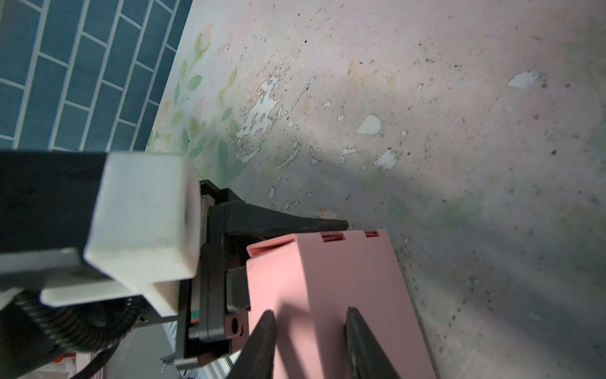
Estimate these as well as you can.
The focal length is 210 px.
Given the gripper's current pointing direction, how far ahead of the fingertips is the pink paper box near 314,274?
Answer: Around 0.4 inches forward.
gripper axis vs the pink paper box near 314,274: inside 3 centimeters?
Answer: yes
